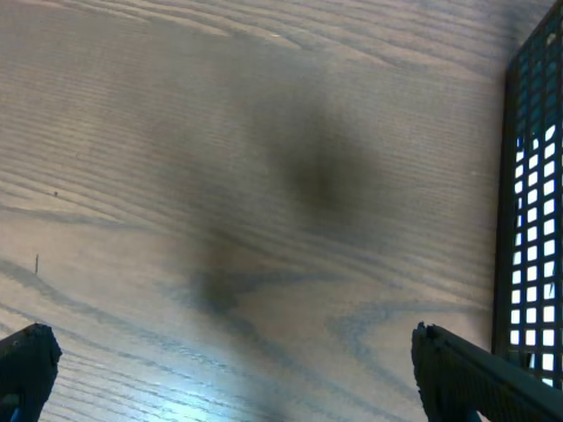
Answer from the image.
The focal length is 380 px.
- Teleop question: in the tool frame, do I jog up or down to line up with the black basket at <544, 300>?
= down
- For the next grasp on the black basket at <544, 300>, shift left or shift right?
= right
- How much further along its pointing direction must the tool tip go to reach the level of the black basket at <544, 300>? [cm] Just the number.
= 8.8
